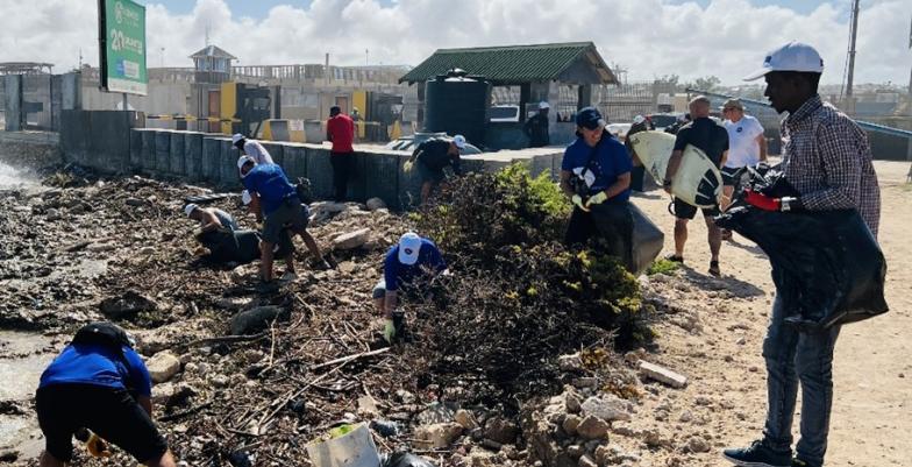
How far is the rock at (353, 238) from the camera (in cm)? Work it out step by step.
Opposite edges: (331, 245), (370, 235)
Real size: about 42.2 cm
Size in the image = sqrt((370 - 331)^2 + (245 - 235)^2) = 40 px
Focal length: about 830 px
Depth = focal length * real size / size in the image = 830 * 42.2 / 40 = 875.6 cm
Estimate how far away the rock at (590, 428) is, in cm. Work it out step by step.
Opposite edges: (576, 427), (609, 427)
Real size: about 14.9 cm
Size in the image = 609 - 576 = 33 px
Depth = focal length * real size / size in the image = 830 * 14.9 / 33 = 374.8 cm
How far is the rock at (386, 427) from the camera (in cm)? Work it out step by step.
Opposite edges: (370, 425), (398, 430)
Real size: about 15.5 cm
Size in the image = sqrt((398 - 370)^2 + (430 - 425)^2) = 28 px
Depth = focal length * real size / size in the image = 830 * 15.5 / 28 = 459.5 cm
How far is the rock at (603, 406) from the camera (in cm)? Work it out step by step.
Opposite edges: (581, 407), (631, 408)
Real size: about 23.8 cm
Size in the image = sqrt((631 - 581)^2 + (408 - 407)^2) = 50 px
Depth = focal length * real size / size in the image = 830 * 23.8 / 50 = 395.1 cm
